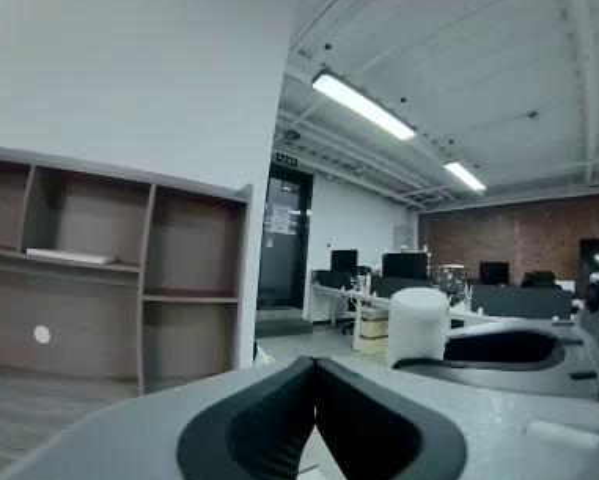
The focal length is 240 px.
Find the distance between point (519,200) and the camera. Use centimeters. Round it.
353

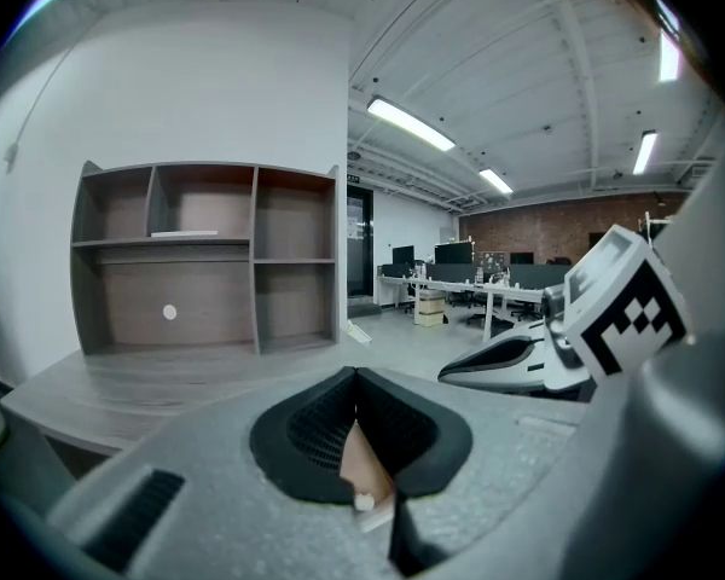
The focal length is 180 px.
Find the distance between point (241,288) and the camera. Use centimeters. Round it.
54

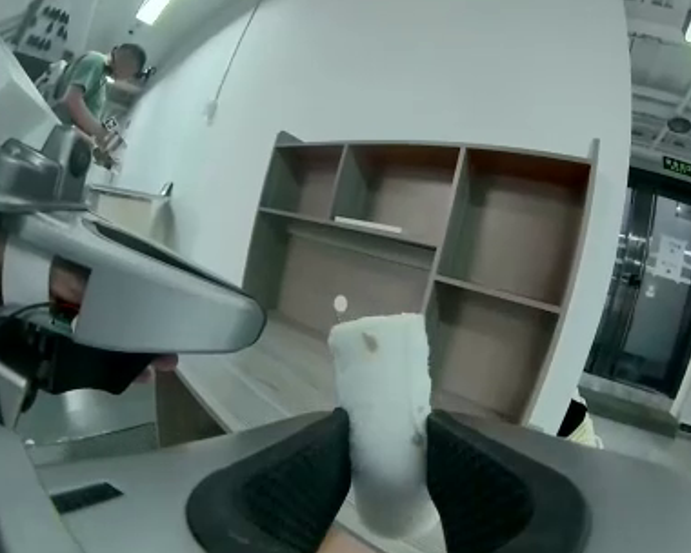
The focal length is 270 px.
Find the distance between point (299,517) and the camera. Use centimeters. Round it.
7

